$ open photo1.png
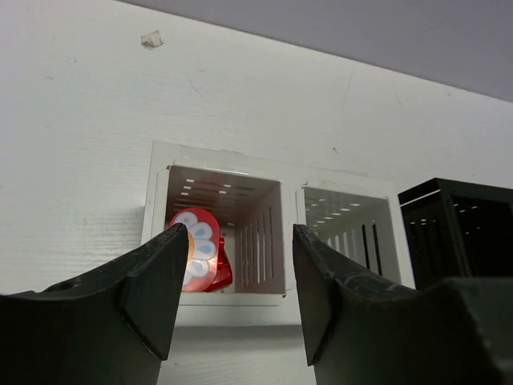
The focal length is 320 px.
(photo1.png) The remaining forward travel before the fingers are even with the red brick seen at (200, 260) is 0.9 in.
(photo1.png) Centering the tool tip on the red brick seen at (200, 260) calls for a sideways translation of 1.2 in to the left.
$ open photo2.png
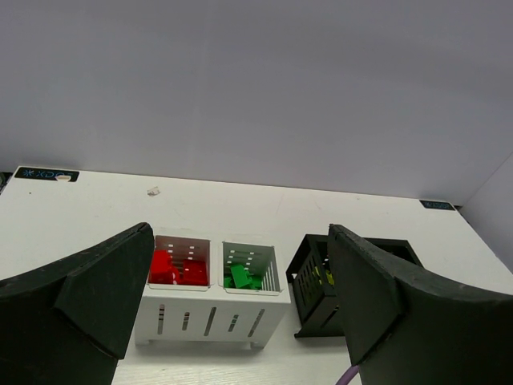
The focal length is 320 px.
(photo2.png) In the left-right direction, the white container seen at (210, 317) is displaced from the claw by 1.8 in to the left.
